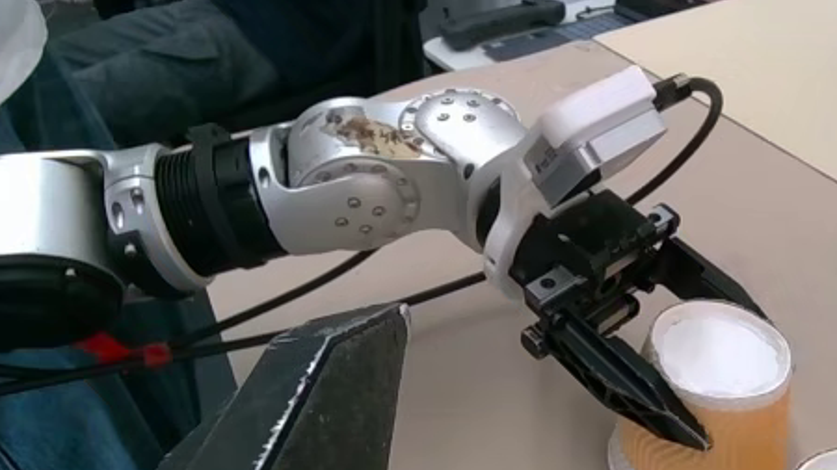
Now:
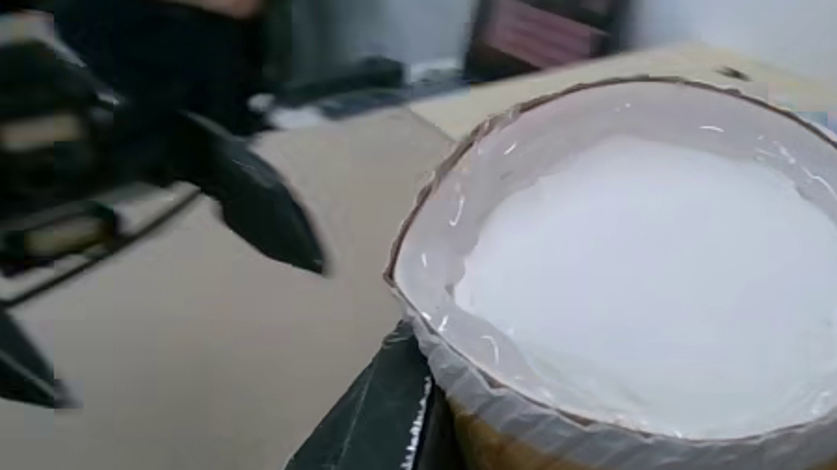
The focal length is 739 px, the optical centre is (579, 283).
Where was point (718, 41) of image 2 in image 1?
out of view
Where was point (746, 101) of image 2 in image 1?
moved
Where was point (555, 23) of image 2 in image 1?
out of view
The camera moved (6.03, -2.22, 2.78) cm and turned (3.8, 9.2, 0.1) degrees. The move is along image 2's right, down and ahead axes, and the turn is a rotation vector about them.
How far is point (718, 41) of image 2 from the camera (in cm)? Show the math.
Match in image 1: out of view, so can't triangulate
Estimated depth ≈ 88.5 cm
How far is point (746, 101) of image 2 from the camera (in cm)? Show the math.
Match in image 1: it moved, so can't triangulate
Estimated depth ≈ 8.8 cm
